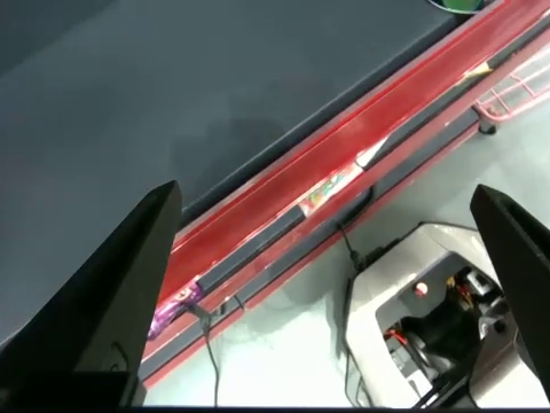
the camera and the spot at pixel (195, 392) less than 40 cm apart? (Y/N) N
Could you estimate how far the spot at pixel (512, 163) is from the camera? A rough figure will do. 116 cm
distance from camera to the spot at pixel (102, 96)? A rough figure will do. 24 cm
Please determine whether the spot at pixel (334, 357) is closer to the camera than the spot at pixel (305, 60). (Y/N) N
